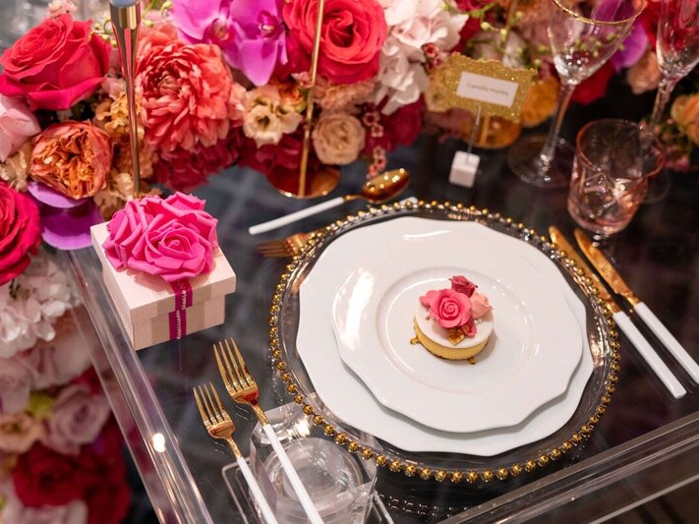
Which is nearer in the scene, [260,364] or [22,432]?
[260,364]

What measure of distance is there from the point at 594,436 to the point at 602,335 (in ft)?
0.41

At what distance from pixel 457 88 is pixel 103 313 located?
0.59 metres

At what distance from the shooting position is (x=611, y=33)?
3.81 ft

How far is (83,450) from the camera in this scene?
1302 mm

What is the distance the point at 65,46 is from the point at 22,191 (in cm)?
20

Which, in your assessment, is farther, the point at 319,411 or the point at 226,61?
the point at 226,61

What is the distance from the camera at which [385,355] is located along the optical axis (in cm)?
98

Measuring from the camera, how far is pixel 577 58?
122 cm

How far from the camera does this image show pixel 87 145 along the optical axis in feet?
3.54

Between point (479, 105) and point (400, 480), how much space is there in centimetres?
58

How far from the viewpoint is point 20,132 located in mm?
1067

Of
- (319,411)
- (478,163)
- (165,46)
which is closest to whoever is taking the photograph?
(319,411)

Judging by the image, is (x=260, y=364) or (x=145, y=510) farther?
(x=145, y=510)

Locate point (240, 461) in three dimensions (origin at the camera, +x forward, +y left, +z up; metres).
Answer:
(0.92, 0.12, -0.22)

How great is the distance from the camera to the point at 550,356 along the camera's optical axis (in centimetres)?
100

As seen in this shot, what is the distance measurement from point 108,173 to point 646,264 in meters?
0.77

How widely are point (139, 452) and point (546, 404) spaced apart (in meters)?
0.50

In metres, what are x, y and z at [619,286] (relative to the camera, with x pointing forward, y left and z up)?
(1.17, -0.37, -0.03)

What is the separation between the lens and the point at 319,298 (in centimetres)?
103

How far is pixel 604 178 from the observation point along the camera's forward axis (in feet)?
3.96

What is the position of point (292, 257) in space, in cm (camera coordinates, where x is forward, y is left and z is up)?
(115, 8, 1)

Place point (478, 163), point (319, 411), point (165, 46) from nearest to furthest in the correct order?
1. point (319, 411)
2. point (165, 46)
3. point (478, 163)
